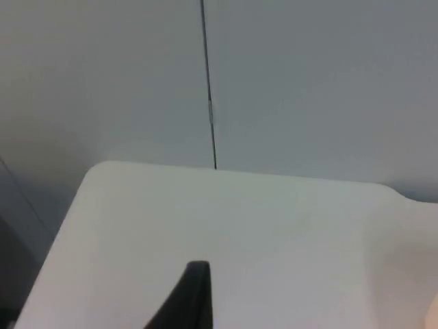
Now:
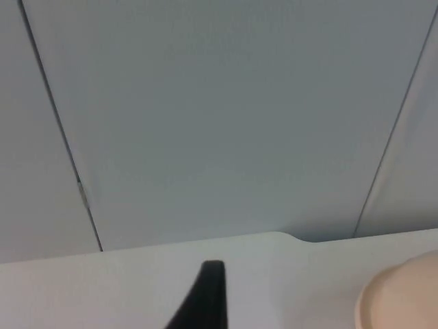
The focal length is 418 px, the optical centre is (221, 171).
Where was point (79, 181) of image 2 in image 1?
[210, 99]
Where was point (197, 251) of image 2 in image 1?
[298, 186]
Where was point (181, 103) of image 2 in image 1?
[314, 36]
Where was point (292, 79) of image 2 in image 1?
[431, 25]
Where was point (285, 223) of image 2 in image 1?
[391, 177]
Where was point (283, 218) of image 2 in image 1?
[390, 171]
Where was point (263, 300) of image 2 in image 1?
[353, 240]
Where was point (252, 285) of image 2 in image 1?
[345, 225]
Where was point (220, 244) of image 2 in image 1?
[321, 184]
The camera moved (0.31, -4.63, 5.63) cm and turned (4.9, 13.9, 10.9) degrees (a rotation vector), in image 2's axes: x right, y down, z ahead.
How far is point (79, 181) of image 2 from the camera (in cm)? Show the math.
In image 1: (210, 99)
Lens distortion: small
With the camera's turn undone = (210, 99) rotated by (-4.9, -13.9, -10.9) degrees = (96, 146)
Disparity in y = 146 - 181 = -35 px
Pixels from centre = 146 - 171 = -25 px
Depth = (focal length * move down - pixels from centre * move ahead) / disparity = (418 * (-4.63) - (-25) * 5.63) / (-35) = (-1935.34 - (-140.75)) / (-35) = -1794.59 / (-35) = 51.3 cm
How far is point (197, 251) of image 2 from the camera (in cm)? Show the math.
In image 1: (298, 186)
Lens distortion: small
With the camera's turn undone = (298, 186) rotated by (-4.9, -13.9, -10.9) degrees = (201, 216)
Disparity in y = 216 - 251 = -35 px
Pixels from centre = 216 - 171 = 45 px
Depth = (focal length * move down - pixels from centre * move ahead) / disparity = (418 * (-4.63) - 45 * 5.63) / (-35) = (-1935.34 - 253.35) / (-35) = -2188.69 / (-35) = 62.5 cm
